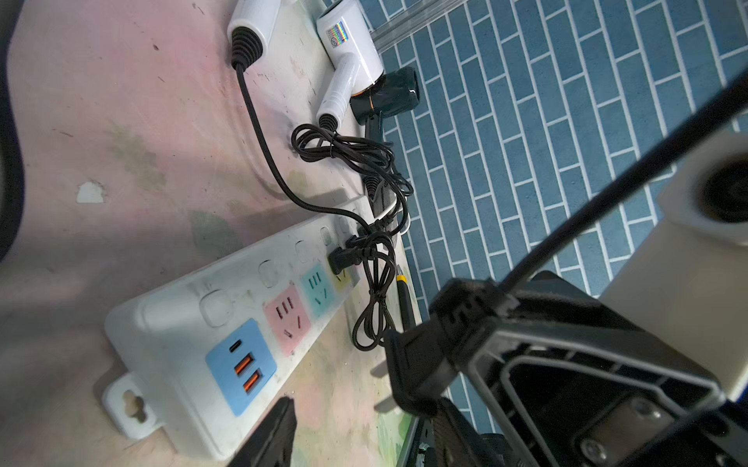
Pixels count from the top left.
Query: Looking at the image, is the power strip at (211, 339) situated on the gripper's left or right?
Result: Left
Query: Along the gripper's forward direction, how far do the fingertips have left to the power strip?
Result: About 3 centimeters
